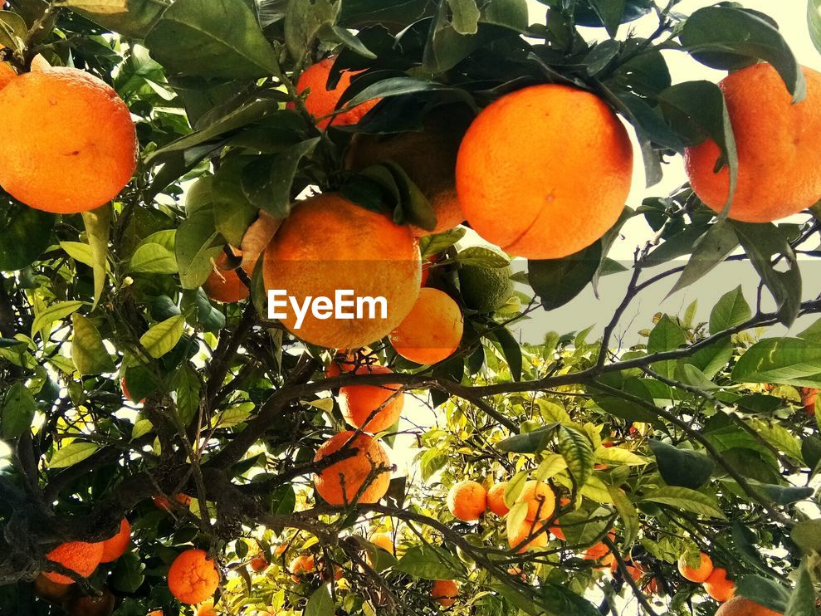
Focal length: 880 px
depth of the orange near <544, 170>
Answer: 35.1 cm
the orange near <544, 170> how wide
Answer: 7.4 cm
